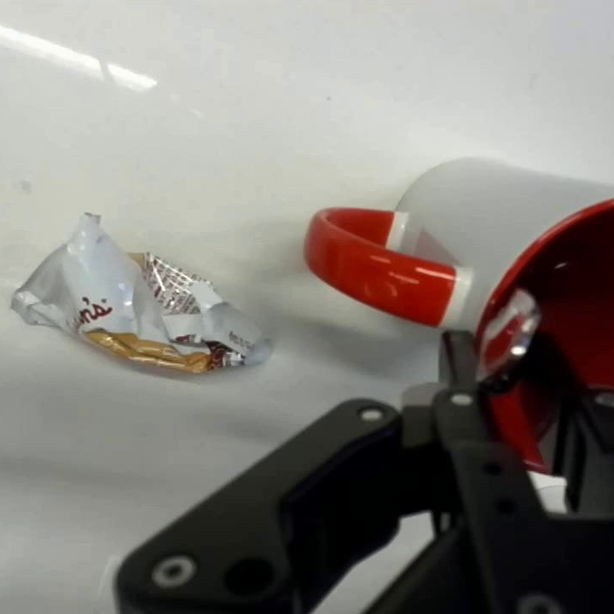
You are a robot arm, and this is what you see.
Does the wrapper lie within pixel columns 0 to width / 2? Yes
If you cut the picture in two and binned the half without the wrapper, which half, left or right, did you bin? Right
